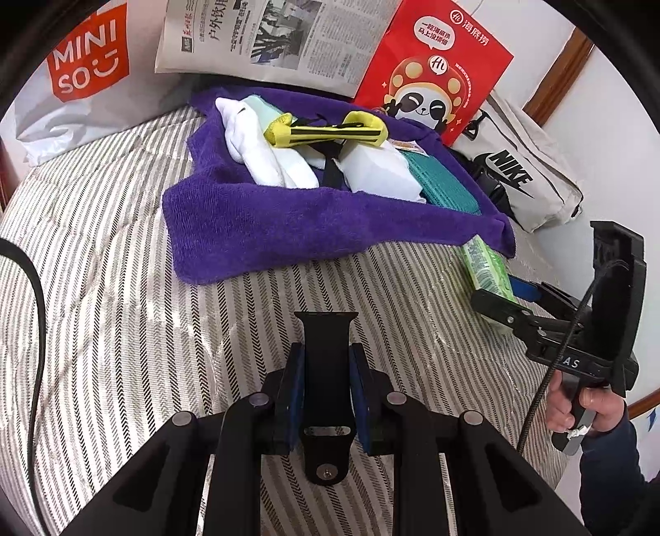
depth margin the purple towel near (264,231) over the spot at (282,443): 3 in
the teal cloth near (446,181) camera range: 10 in
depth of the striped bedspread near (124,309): 4 in
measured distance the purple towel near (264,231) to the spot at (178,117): 9 in
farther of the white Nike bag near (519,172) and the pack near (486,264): the white Nike bag
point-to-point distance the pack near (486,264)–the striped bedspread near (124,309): 10 in
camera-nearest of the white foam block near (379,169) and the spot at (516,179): the white foam block near (379,169)
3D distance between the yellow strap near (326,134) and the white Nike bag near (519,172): 16 in
